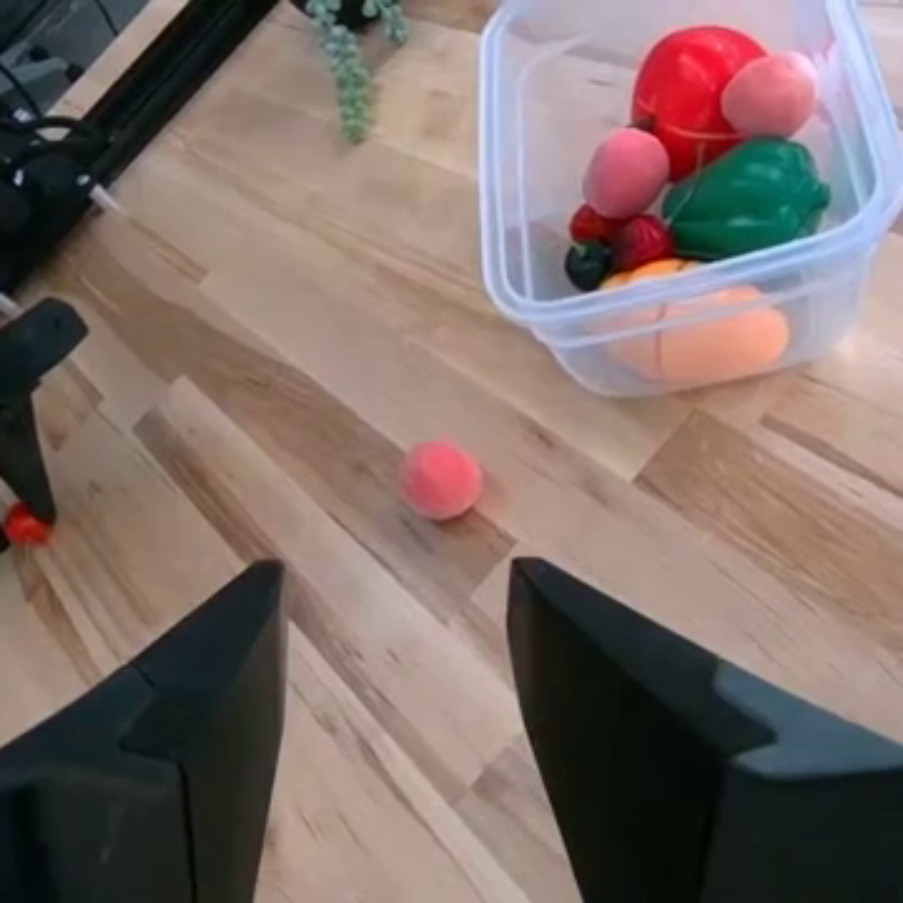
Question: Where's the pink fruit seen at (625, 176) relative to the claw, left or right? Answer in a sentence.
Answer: Horizontally, the pink fruit seen at (625, 176) is offset from the gripper to the right.

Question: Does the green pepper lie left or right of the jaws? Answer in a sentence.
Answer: From the hand's current position, the green pepper is to the right.

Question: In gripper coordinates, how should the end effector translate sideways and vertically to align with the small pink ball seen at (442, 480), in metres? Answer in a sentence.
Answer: The alignment correction needed for the small pink ball seen at (442, 480) in the gripper frame is 0.033m to the right and 0.069m down.

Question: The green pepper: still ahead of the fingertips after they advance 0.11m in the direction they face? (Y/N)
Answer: Y

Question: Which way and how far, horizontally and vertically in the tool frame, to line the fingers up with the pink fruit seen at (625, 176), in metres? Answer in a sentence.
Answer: In the tool frame, pointing the fingers straight at the pink fruit seen at (625, 176) calls for a shift of 0.104m to the right and 0.045m up.

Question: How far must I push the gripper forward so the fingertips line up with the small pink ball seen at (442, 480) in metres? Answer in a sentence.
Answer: Measured along the approach axis, the fingertips are short of the small pink ball seen at (442, 480) by 0.207m.

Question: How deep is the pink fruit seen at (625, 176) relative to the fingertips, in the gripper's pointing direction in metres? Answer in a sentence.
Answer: In the gripper's forward direction, the gap from the tips to the pink fruit seen at (625, 176) measures 0.243m.

